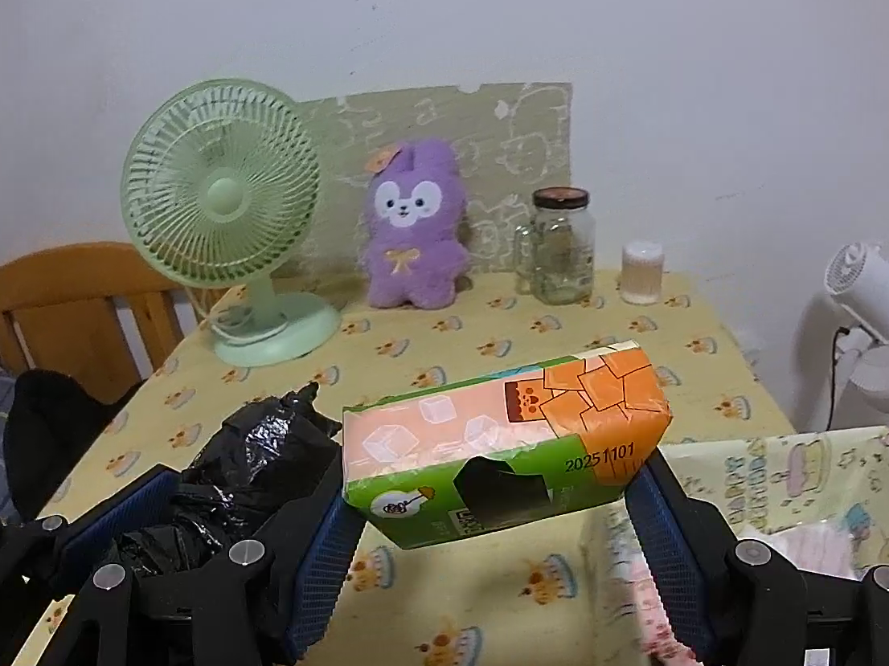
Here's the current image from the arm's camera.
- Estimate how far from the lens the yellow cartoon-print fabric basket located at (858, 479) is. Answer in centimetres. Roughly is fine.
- 25 centimetres
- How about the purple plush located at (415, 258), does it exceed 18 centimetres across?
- no
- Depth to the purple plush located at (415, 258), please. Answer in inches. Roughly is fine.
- 24 inches
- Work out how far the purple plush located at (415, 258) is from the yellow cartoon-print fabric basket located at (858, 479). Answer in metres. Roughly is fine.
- 0.53 metres
